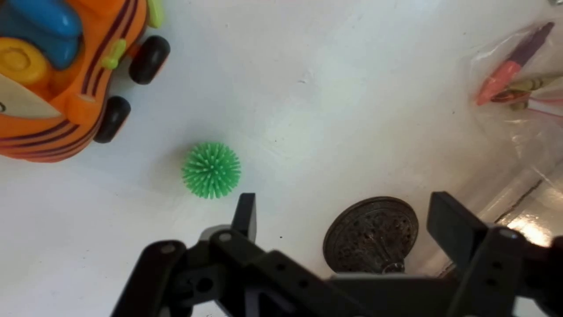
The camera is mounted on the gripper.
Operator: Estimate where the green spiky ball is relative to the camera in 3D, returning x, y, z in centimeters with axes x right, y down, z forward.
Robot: (-4.4, 0.6, 19.8)
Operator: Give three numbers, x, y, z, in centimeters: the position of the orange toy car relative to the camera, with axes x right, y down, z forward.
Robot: (-9.3, -1.5, 14.5)
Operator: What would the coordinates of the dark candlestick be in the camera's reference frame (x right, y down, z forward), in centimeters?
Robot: (7.8, 6.4, 28.6)
